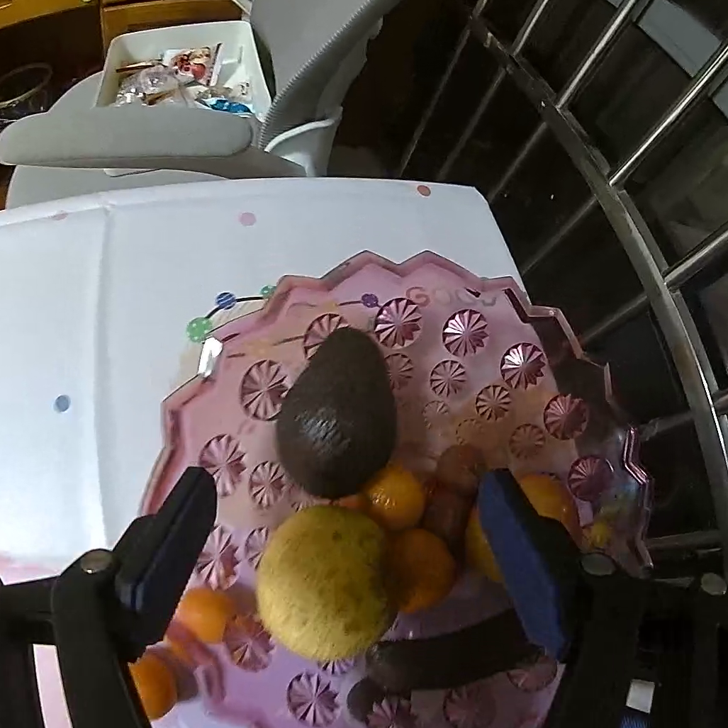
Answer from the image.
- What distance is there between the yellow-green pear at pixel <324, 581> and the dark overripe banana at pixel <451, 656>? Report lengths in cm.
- 8.3 cm
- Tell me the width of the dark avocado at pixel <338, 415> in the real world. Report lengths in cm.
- 5.5 cm
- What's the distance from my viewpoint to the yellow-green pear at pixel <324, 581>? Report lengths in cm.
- 15.2 cm
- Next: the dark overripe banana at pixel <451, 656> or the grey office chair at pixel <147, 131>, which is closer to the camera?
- the dark overripe banana
